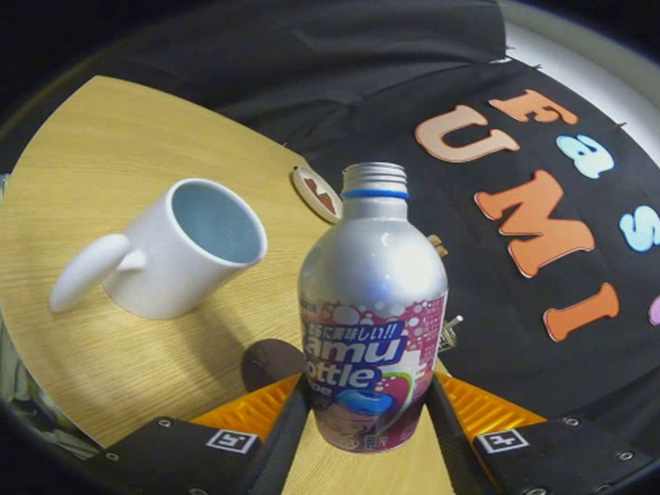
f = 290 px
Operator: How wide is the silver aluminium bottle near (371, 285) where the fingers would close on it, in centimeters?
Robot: A grasp on the silver aluminium bottle near (371, 285) requires a jaw opening of about 6.0 centimeters.
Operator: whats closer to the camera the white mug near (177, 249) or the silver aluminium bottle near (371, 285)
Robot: In the depth comparison of the white mug near (177, 249) and the silver aluminium bottle near (371, 285), the closer one is the silver aluminium bottle.
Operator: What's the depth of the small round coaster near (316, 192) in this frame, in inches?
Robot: Seen from the camera, the small round coaster near (316, 192) lies at a depth of 25.4 inches.
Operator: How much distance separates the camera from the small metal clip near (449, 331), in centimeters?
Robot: The camera is separated from the small metal clip near (449, 331) by 65.2 centimeters.
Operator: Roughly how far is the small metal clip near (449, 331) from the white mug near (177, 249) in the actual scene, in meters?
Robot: Going straight from the small metal clip near (449, 331) to the white mug near (177, 249) covers 0.623 meters.
